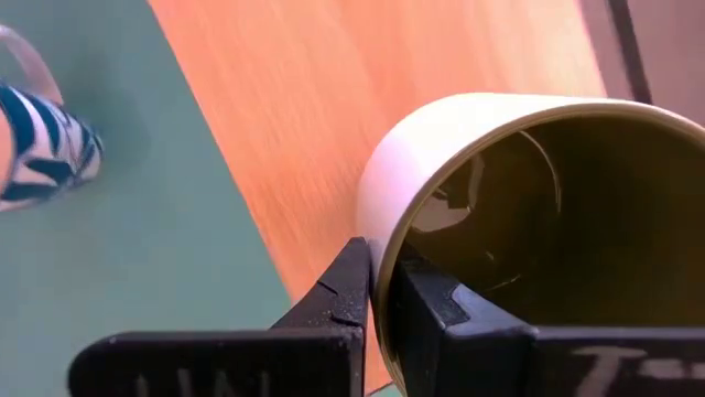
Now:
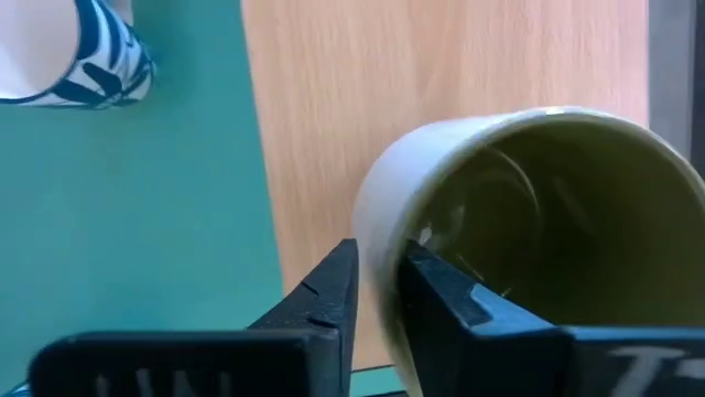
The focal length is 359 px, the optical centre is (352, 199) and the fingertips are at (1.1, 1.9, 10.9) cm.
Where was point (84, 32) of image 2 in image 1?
[16, 129]
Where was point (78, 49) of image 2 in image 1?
[15, 147]
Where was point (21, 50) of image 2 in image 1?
out of view
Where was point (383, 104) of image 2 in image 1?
[347, 115]
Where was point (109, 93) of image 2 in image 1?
[60, 181]
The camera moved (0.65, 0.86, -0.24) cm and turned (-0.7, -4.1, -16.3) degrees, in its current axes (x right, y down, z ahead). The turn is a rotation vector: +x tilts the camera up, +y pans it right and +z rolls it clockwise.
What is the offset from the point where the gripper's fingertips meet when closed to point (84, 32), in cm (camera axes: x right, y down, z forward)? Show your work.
Match in image 1: (16, 129)
Lens distortion: small
Without the rotation = (16, 129) rotated by (0.7, 4.1, 16.3) degrees = (91, 46)
Shift in y = 46 − 32 = 14 px
Pixels from centre = 46 − 199 = -153 px
Depth = (focal length × move down − pixels from centre × move ahead) ÷ shift = (359 × 0.86 − (-153) × (-0.24)) ÷ 14 = (308.74 − 36.72) ÷ 14 = 272.02 ÷ 14 = 19.4 cm
Right of the camera ≈ -14.7 cm
Down from the camera ≈ -9.1 cm
Offset = (right, down, depth) − fingertips = (-14.7, -9.1, 19.4) − (1.1, 1.9, 10.9) = (-15.8, -11.0, 8.5) cm
Is that point where the fingertips would close? no
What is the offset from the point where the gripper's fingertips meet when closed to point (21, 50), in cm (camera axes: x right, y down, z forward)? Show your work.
Match in image 1: out of view, so can't triangulate
Depth by eye ≈ 20.5 cm
Right of the camera ≈ -19.1 cm
Down from the camera ≈ -8.6 cm
Offset = (right, down, depth) − fingertips = (-19.1, -8.6, 20.5) − (1.1, 1.9, 10.9) = (-20.2, -10.5, 9.6) cm
Is that point where the fingertips would close? no
